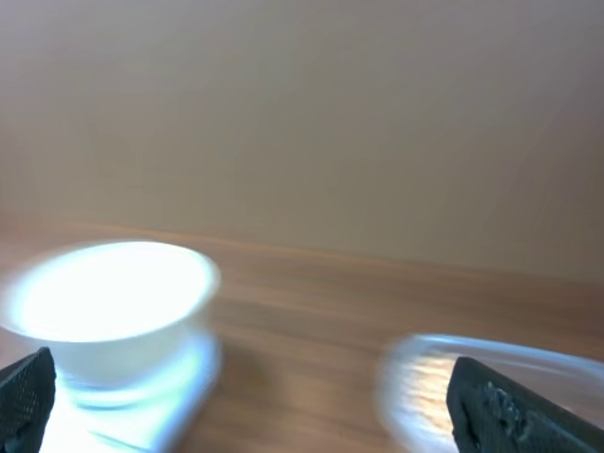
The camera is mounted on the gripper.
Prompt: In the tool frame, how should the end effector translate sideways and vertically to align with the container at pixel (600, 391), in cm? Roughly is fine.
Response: Right: 24 cm; down: 15 cm

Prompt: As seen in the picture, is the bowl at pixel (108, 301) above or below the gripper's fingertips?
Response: Above

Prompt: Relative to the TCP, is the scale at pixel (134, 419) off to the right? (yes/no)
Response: No

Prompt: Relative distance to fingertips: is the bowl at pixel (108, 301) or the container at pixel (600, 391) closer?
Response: The container

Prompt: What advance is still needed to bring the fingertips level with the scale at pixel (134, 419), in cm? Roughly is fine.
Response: 15 cm

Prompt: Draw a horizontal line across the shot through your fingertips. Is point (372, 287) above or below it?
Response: Above

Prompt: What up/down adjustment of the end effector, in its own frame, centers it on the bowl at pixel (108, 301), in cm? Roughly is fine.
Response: Down: 17 cm

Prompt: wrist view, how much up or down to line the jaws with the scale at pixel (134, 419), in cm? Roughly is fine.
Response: Down: 20 cm

